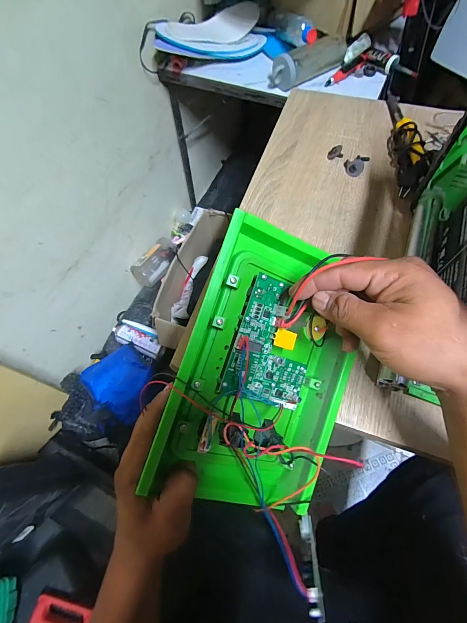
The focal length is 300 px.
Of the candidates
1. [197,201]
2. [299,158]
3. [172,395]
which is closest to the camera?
[172,395]

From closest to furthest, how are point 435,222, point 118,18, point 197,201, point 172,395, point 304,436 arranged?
point 172,395
point 304,436
point 435,222
point 118,18
point 197,201

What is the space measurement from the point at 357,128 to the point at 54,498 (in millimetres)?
1048

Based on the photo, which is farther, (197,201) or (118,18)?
(197,201)

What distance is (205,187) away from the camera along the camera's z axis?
1.36 metres

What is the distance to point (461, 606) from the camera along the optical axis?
0.36 meters

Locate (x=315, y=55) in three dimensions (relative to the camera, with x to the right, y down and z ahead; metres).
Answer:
(0.205, -0.639, 0.751)

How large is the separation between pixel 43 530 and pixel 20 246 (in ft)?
2.43

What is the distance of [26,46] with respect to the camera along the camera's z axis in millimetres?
536

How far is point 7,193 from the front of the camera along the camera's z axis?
1.955ft

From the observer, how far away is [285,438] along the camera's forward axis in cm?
31.6

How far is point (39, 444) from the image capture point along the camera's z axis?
895 millimetres

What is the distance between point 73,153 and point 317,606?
0.89 metres

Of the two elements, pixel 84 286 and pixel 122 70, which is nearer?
pixel 122 70

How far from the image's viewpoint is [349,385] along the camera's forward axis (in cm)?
34.0

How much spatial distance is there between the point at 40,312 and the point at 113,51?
0.66m

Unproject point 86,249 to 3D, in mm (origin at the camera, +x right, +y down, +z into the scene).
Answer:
(-420, -176, 859)

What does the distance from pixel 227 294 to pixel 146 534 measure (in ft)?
0.69

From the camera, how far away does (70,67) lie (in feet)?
2.04

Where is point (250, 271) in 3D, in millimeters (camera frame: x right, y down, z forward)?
(16, -38, 284)

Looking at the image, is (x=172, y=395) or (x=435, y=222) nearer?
(x=172, y=395)

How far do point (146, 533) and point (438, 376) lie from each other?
25.3 cm

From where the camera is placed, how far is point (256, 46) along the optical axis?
846mm
